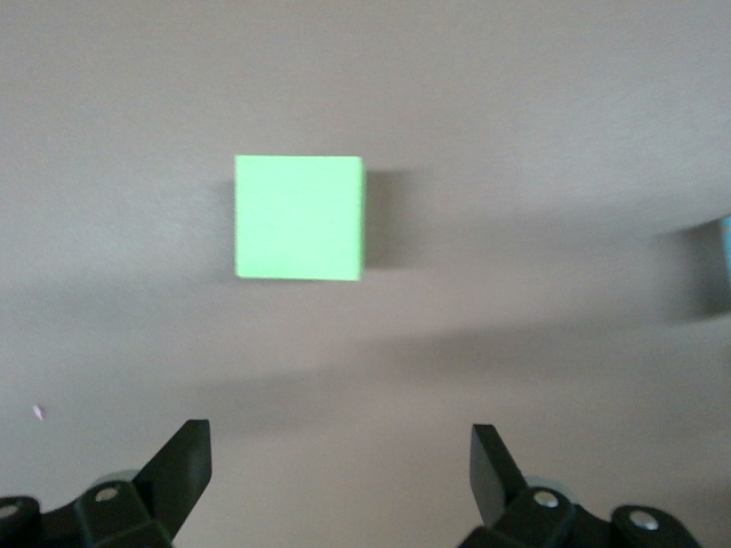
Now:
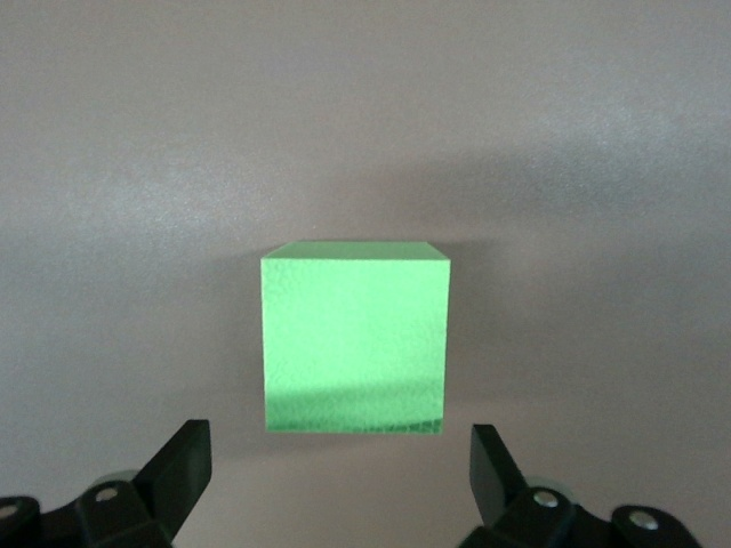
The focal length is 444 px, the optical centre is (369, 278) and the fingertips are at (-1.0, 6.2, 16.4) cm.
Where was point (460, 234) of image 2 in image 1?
[386, 166]
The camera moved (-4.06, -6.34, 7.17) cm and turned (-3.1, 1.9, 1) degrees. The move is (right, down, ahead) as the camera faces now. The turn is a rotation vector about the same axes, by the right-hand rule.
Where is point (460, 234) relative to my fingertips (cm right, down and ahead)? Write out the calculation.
In image 1: (386, 166)
Lens distortion: small
With the camera's turn undone = (386, 166) rotated by (3.1, -1.9, -1) degrees = (369, 140)
Parallax in y = 140 − 234 = -94 px
Pixels from centre = 140 − 278 = -138 px
Depth = (focal length × move down − pixels from centre × move ahead) / parallax = (444 × (-6.34) − (-138) × 7.17) / (-94) = (-2814.96 − (-989.46)) / (-94) = -1825.5 / (-94) = 19.4 cm
Right of the camera = (x − centre x) × depth / focal length = (460 − 369) × 19.4 / 444 = 4.0 cm
Down from the camera = (y − centre y) × depth / focal length = (234 − 278) × 19.4 / 444 = -1.9 cm
From the fingertips = (right, down, depth) − fingertips = (4.0, -1.9, 19.4) − (-1.0, 6.2, 16.4) = (5.0, -8.1, 3.0) cm
Between the fingers? no
